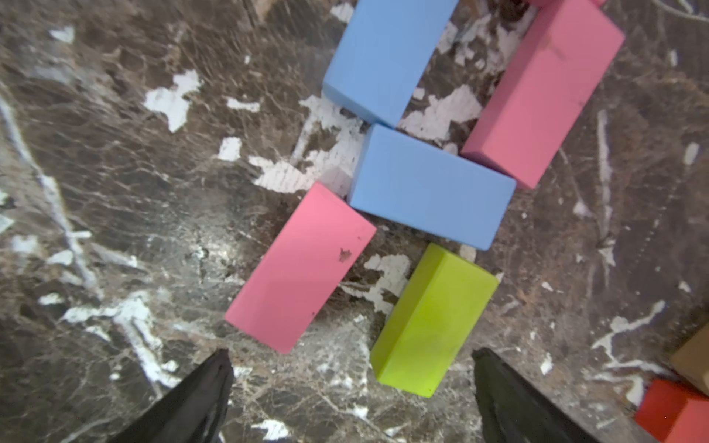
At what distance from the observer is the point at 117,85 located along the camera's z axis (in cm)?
8.7

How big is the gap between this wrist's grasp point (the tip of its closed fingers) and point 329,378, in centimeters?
3.7

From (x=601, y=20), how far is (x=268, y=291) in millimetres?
152

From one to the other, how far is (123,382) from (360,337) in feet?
0.349

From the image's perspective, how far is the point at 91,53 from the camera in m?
0.084

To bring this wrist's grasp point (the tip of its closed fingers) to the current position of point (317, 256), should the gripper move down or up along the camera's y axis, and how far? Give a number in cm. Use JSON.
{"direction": "up", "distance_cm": 3.9}

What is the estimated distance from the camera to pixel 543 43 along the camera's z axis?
3.48 inches

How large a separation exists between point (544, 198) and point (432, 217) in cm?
6.4

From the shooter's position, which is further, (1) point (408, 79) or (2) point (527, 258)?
(2) point (527, 258)

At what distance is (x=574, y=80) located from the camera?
0.302ft

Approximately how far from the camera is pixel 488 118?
0.096 m

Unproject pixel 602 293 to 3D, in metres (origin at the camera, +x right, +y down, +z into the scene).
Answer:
(0.135, 0.036, 0.134)

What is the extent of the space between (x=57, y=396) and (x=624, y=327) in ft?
0.932

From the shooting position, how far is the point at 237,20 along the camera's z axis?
0.088 meters

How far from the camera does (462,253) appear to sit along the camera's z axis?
0.118m

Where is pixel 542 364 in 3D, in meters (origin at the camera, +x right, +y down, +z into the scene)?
(0.106, 0.074, 0.138)

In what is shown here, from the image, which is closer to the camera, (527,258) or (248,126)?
(248,126)

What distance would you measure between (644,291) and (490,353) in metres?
0.123

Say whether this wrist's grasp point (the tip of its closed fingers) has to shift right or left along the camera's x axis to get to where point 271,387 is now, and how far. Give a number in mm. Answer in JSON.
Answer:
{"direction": "left", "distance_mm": 39}

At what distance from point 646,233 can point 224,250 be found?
0.208m

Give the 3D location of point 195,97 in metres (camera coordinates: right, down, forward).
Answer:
(-0.057, -0.043, 0.091)

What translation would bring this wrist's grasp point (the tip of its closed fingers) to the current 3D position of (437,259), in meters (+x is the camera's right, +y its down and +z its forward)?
(0.034, -0.036, 0.007)

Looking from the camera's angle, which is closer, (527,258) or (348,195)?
(348,195)

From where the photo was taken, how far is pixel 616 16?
0.105m

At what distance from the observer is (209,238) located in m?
0.102
